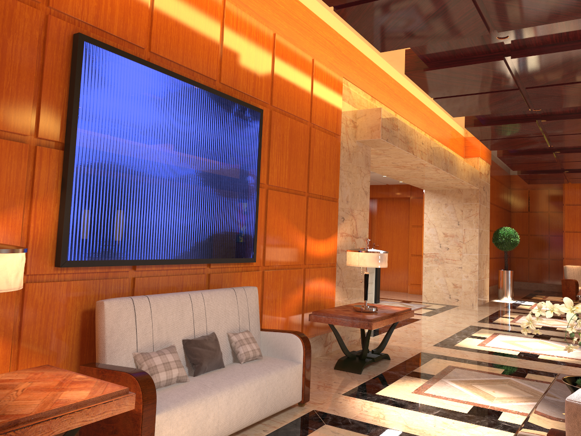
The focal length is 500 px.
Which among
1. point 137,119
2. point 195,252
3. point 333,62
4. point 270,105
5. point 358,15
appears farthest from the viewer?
point 333,62

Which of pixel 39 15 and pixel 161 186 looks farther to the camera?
pixel 161 186

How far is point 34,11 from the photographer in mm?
2945

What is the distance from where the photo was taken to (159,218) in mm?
3684

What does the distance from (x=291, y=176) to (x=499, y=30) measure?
2.40m

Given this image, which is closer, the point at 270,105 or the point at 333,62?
the point at 270,105

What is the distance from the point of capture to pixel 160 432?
2784 millimetres

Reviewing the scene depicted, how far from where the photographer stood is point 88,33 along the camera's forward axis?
10.7ft

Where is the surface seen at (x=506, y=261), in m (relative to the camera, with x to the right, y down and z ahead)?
(5.82, 1.71, 13.52)

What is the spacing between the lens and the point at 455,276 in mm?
11945

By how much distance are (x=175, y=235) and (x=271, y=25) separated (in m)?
2.49

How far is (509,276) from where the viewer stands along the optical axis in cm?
1335

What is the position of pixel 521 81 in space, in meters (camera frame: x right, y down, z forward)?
(2.70, -1.36, 5.87)

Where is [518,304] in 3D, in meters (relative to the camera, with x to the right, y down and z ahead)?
(5.65, 2.64, 12.45)

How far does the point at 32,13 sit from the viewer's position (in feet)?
9.62

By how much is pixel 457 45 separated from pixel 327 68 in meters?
1.58

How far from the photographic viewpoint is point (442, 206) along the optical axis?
40.2 ft

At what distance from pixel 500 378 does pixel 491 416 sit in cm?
136

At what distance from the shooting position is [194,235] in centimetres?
400

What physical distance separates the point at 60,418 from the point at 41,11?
2284 mm

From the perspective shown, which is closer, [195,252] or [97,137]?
[97,137]

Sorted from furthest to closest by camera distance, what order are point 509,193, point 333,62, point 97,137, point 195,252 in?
point 509,193, point 333,62, point 195,252, point 97,137

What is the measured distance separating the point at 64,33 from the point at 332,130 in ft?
11.8
